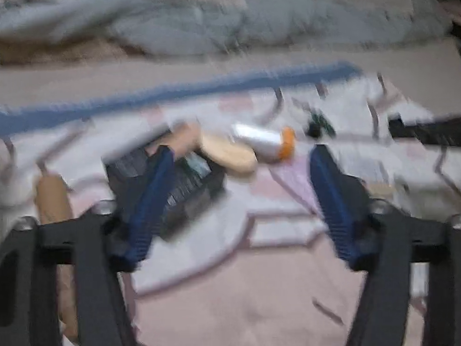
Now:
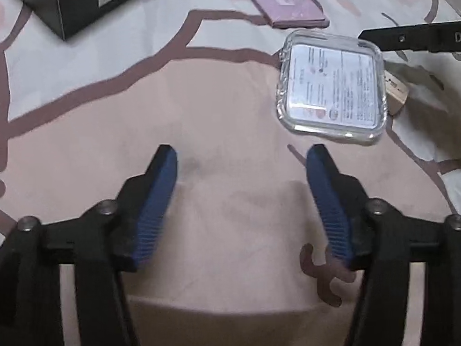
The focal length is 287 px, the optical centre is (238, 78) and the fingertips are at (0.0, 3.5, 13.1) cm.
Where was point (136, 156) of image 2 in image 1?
[222, 313]
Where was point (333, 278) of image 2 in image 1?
out of view
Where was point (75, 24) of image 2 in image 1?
[170, 223]
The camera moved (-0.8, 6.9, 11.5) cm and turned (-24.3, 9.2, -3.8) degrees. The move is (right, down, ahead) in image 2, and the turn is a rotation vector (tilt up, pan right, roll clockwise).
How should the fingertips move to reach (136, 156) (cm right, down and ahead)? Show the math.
Same point in image 1: (222, 313)
Lens distortion: large, but it mostly cancels out here
Corrected for the turn = (222, 313) rotated by (24.3, -9.2, 3.8) degrees = (173, 155)
Parallax in x = 173 - 136 = 37 px
Pixels from centre = 173 - 238 = -65 px
Depth = (focal length * move right - pixels from centre * move ahead) / parallax = (287 * (-0.8) - (-65) * 11.5) / 37 = (-229.6 - (-747.5)) / 37 = 517.9 / 37 = 14.0 cm
Right of the camera ≈ -5.4 cm
Down from the camera ≈ 4.1 cm
Offset = (right, down, depth) - fingertips = (-5.4, 4.1, 14.0) - (0.0, 3.5, 13.1) = (-5.4, 0.6, 0.9) cm
Between the fingers? no
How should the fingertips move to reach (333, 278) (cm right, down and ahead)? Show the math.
Same point in image 1: out of view, so can't triangulate
Depth ≈ 11.2 cm
Right of the camera ≈ 4.7 cm
Down from the camera ≈ 10.0 cm
Offset = (right, down, depth) - fingertips = (4.7, 10.0, 11.2) - (0.0, 3.5, 13.1) = (4.7, 6.5, -1.9) cm
Between the fingers? no
